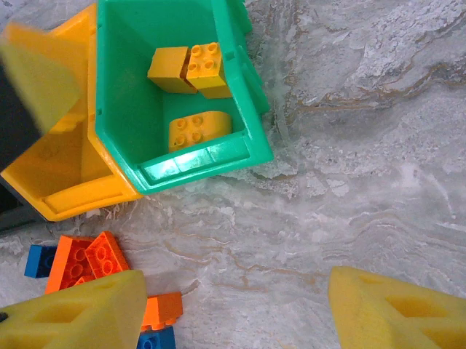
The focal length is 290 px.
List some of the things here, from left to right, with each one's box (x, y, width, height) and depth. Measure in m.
orange plastic bin: [1, 4, 140, 217], 0.312 m
blue toy block: [24, 245, 33, 33], 0.286 m
orange toy block: [45, 236, 49, 58], 0.272 m
orange toy block: [85, 231, 45, 47], 0.277 m
green plastic bin: [96, 0, 177, 194], 0.246 m
orange toy block: [141, 292, 42, 39], 0.219 m
yellow toy block: [148, 47, 49, 47], 0.262 m
yellow toy block: [169, 111, 63, 41], 0.251 m
yellow toy block: [186, 42, 46, 56], 0.235 m

